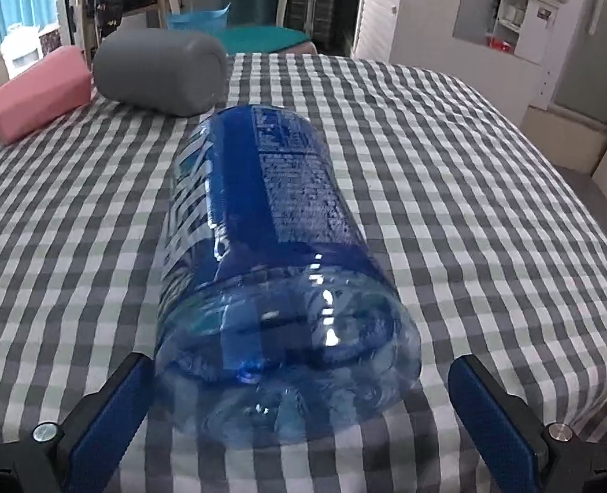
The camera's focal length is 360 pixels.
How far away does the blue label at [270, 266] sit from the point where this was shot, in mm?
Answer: 83mm
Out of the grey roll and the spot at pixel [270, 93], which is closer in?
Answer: the grey roll
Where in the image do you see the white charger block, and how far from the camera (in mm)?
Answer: I'd need a view that shows the white charger block, and this one doesn't.
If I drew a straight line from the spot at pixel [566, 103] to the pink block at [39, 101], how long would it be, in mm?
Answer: 1755mm
